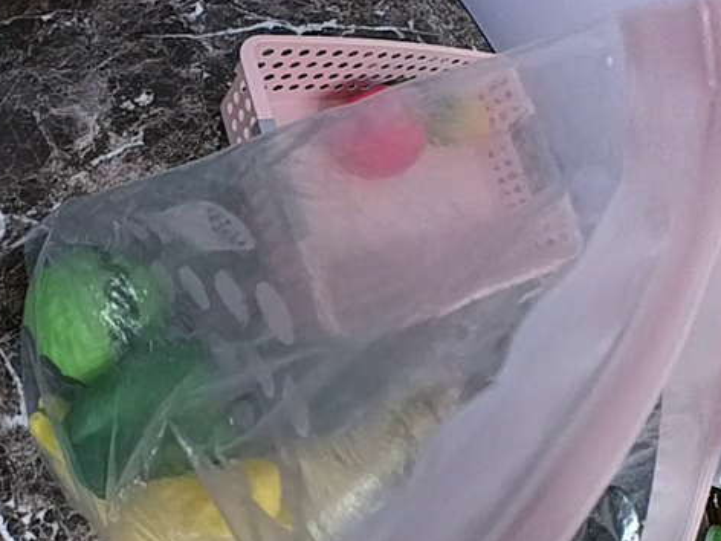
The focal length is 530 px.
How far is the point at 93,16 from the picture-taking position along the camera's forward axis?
34.5 cm

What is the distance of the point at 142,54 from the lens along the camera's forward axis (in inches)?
14.26

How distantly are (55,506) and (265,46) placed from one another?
1.072 feet

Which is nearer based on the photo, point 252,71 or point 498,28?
point 252,71

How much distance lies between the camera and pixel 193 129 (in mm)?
371

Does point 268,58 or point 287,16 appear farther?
point 287,16

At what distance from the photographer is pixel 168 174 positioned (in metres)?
0.35

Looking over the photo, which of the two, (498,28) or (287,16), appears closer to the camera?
(287,16)

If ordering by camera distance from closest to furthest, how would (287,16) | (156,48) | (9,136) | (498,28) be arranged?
(9,136)
(156,48)
(287,16)
(498,28)

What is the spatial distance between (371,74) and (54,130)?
25.8 centimetres

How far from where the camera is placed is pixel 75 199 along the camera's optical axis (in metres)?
0.31

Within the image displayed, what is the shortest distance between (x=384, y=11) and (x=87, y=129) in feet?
1.14

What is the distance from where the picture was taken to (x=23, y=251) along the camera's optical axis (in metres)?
0.28

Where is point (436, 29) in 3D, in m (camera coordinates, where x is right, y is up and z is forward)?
(0.093, 0.280, 0.567)

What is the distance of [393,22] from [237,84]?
0.26 meters

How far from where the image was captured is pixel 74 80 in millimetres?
327

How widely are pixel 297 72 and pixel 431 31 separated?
0.839 ft

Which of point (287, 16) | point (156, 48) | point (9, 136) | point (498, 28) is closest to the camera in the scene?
point (9, 136)

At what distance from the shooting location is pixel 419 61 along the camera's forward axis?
1.413 feet

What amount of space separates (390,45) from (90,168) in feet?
0.80

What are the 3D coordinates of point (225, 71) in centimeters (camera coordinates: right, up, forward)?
(-10.8, 16.4, 39.9)

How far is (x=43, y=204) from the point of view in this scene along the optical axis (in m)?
0.30

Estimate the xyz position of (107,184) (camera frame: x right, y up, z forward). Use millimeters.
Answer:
(-171, 61, 327)
